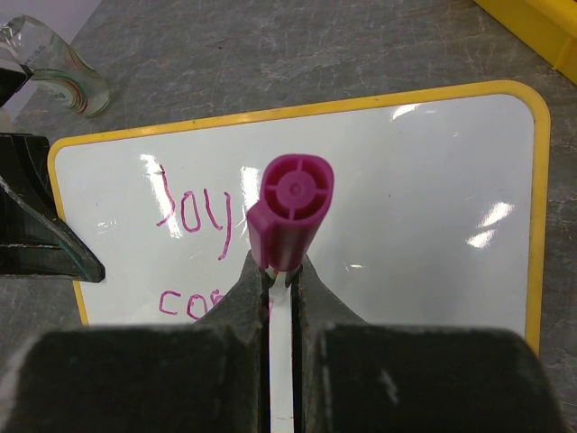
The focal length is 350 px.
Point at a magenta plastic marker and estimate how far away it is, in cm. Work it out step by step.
Location: (291, 207)
Endpoints: (259, 199), (319, 224)
Apparent size = sqrt((319 - 259)^2 + (224 - 199)^2) = 65 px
Actual size: about 1.2 cm
Distance from the camera = focal length * actual size / apparent size = 350 * 1.2 / 65 = 6.5 cm
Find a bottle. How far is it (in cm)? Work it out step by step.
Location: (63, 74)
Endpoints: (33, 80), (67, 43)
Apparent size = sqrt((67 - 33)^2 + (80 - 43)^2) = 50 px
Actual size: about 6.2 cm
Distance from the camera = focal length * actual size / apparent size = 350 * 6.2 / 50 = 43.4 cm
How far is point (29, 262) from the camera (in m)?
0.25
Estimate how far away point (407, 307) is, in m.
0.19
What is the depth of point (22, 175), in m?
0.25
